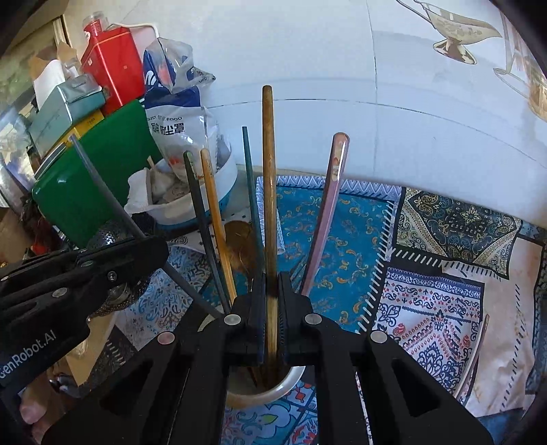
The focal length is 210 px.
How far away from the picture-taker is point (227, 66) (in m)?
0.248

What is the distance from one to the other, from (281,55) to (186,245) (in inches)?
11.70

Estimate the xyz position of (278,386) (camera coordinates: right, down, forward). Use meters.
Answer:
(0.008, 0.111, 0.116)

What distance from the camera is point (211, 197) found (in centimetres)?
14.5

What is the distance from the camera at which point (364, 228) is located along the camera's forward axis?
0.971ft

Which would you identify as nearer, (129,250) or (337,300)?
(129,250)

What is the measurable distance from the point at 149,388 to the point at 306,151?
329mm

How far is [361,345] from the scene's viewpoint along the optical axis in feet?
0.213

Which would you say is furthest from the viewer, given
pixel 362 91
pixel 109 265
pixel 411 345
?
pixel 362 91

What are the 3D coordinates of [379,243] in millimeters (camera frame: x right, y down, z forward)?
(161, 24, 273)

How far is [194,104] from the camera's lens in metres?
0.210

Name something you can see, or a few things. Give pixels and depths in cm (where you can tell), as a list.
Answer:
- patterned tabletop (427, 308): 19.3 cm
- round cream cup (274, 390): 11.4 cm
- pink-handled utensil (327, 212): 9.5 cm
- black chopstick (202, 219): 14.6 cm
- thin teal chopstick (251, 195)
- long brown wooden chopstick (270, 212)

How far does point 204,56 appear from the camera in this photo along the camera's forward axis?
243 mm

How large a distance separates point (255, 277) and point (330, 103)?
9.44 inches

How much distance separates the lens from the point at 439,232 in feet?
0.812

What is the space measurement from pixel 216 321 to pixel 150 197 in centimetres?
29.8

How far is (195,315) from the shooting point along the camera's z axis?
0.871ft

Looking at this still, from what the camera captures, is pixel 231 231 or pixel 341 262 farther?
pixel 341 262
